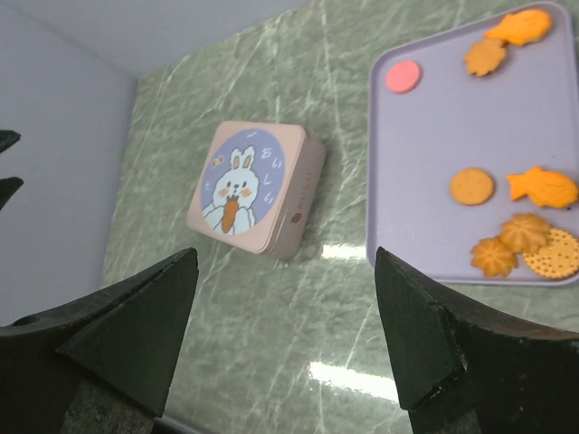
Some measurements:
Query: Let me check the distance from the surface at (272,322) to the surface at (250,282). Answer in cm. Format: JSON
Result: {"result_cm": 7.3}
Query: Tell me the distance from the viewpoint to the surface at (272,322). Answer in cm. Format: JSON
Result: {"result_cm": 51.0}
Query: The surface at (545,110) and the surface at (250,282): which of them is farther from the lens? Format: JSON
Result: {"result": "surface at (250,282)"}
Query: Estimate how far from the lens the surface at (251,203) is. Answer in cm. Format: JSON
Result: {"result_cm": 49.2}
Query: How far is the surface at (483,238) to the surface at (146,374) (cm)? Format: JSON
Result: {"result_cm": 36.7}
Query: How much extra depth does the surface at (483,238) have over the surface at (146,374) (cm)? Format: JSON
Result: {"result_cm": 27.4}
